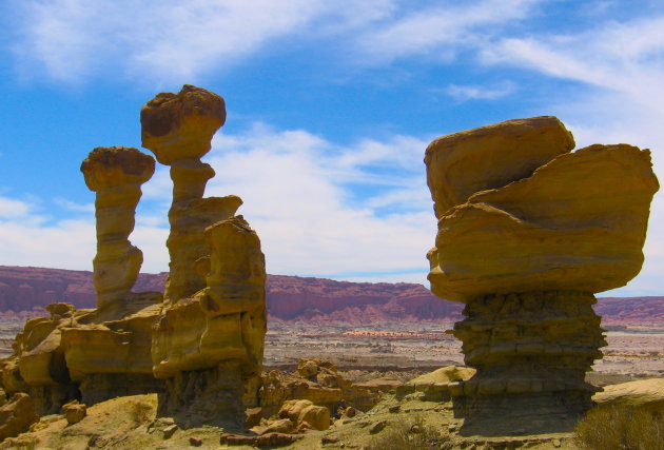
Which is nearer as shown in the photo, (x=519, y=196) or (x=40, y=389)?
(x=519, y=196)

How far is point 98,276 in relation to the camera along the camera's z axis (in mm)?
27219

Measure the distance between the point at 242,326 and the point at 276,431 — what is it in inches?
97.4

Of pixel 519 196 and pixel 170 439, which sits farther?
pixel 170 439

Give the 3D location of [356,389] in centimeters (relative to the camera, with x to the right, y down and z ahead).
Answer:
(95, 629, 2938)

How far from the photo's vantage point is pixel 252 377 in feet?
62.4

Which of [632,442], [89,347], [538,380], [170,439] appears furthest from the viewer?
[89,347]

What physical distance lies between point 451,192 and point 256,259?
16.8 feet

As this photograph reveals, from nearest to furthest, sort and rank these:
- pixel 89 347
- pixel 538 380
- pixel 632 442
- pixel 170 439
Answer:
pixel 632 442, pixel 538 380, pixel 170 439, pixel 89 347

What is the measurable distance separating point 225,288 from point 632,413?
29.5ft

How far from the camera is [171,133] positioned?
23672 millimetres

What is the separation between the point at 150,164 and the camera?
2797 centimetres

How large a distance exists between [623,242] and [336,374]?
1732 cm

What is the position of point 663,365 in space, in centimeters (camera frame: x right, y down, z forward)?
(2620, 1108, 6072)

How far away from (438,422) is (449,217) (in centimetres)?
389

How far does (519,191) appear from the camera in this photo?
534 inches

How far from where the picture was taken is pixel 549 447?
11500mm

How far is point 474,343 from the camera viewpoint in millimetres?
14203

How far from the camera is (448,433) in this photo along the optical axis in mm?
13336

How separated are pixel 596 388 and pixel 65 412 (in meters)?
14.3

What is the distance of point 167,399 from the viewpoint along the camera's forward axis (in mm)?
19359

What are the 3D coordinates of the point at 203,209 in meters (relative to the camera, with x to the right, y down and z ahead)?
(-3.65, -0.45, 21.89)
